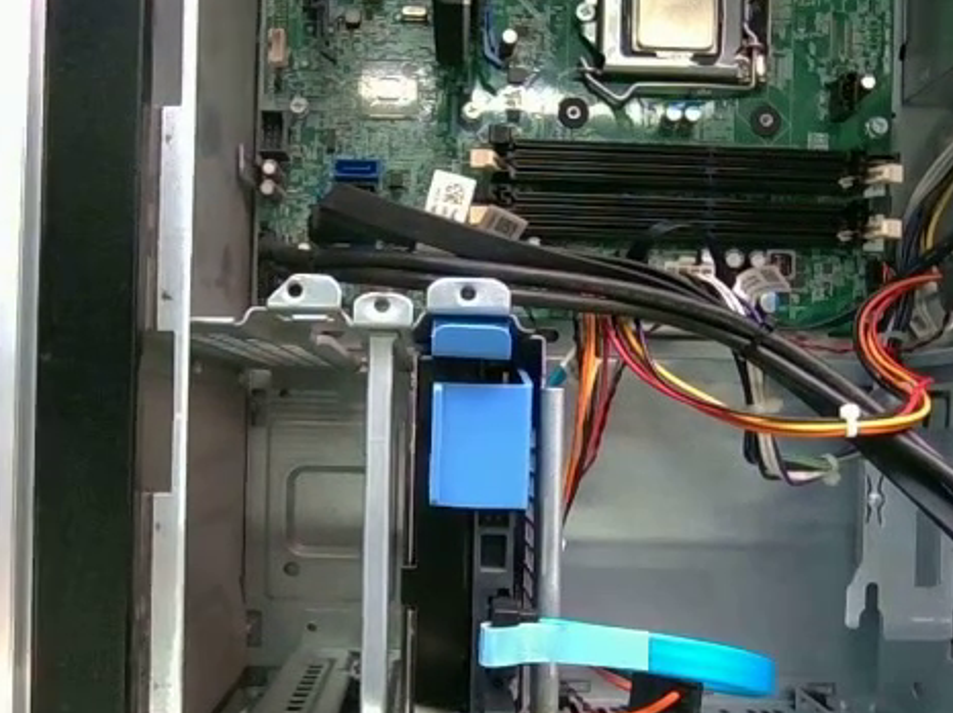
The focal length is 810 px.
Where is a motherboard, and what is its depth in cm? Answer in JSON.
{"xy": [671, 94], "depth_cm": 31.0}
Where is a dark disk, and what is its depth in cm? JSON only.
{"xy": [571, 113], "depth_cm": 30.9}
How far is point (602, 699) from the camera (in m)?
0.305
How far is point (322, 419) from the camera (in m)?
0.321
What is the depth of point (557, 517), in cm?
18.1
